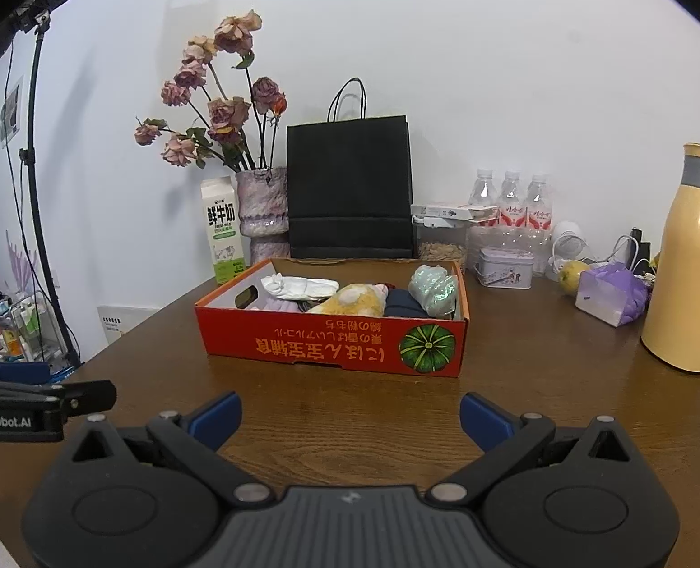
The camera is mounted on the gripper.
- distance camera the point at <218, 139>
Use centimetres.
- About 57.1 centimetres from the camera.
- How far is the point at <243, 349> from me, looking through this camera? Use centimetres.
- Close to 39.3 centimetres.
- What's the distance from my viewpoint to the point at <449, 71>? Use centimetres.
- Roughly 60.2 centimetres.
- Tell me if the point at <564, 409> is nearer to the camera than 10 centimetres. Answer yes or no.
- No
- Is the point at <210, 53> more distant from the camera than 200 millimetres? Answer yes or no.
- Yes
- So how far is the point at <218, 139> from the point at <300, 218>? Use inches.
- The distance is about 9.4 inches.
